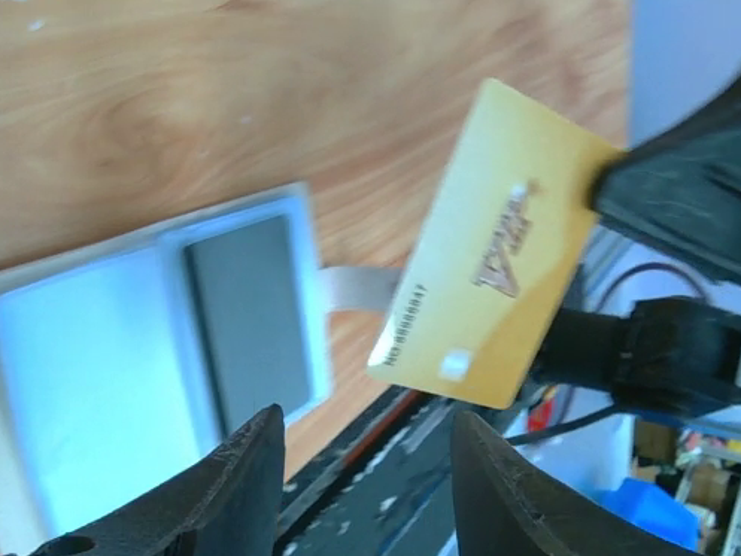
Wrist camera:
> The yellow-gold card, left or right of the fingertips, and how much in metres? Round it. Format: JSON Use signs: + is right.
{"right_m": 0.04}
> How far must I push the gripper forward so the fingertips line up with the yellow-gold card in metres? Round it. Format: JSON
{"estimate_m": 0.06}
